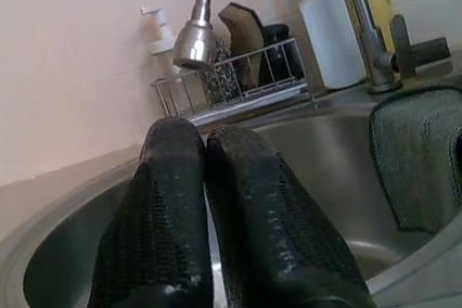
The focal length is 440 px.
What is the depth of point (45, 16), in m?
0.684
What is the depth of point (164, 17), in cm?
62.6
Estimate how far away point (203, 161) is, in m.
0.083
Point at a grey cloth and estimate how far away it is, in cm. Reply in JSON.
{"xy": [418, 126], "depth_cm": 38.4}
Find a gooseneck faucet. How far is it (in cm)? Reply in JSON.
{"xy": [193, 49], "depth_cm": 40.1}
